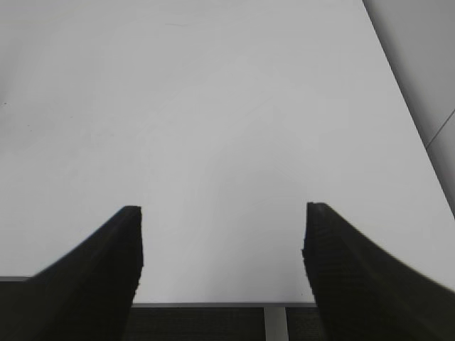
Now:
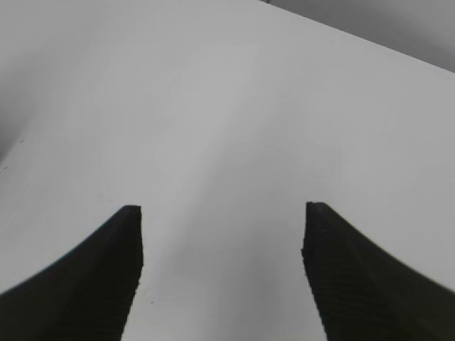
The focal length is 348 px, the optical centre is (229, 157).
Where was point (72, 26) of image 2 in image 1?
[9, 37]
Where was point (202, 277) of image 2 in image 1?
[156, 139]
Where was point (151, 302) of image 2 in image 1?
[125, 163]
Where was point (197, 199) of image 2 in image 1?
[136, 100]
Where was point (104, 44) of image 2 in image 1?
[36, 39]
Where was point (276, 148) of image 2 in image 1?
[182, 56]
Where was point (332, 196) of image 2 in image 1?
[231, 69]
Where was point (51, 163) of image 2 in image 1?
[22, 113]
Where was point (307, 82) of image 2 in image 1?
[191, 14]
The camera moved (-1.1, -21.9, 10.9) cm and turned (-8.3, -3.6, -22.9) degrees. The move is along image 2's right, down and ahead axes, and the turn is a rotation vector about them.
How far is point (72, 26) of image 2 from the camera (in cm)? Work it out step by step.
Match in image 1: (9, 37)
Lens distortion: small
Corrected for the turn = (9, 37) rotated by (8.3, 3.6, 22.9) degrees = (98, -94)
Shift in y = -94 − 26 = -120 px
Pixels from centre = -94 − 157 = -251 px
Depth = (focal length × move down − pixels from centre × move ahead) ÷ shift = (348 × (-21.9) − (-251) × 10.9) ÷ (-120) = (-7621.2 − (-2735.9)) ÷ (-120) = -4885.3 ÷ (-120) = 40.7 cm
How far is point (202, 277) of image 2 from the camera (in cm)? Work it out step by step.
Match in image 1: (156, 139)
Lens distortion: small
Corrected for the turn = (156, 139) rotated by (8.3, 3.6, 22.9) degrees = (200, 66)
Shift in y = 66 − 277 = -211 px
Pixels from centre = 66 − 157 = -91 px
Depth = (focal length × move down − pixels from centre × move ahead) ÷ shift = (348 × (-21.9) − (-91) × 10.9) ÷ (-211) = (-7621.2 − (-991.9)) ÷ (-211) = -6629.3 ÷ (-211) = 31.4 cm
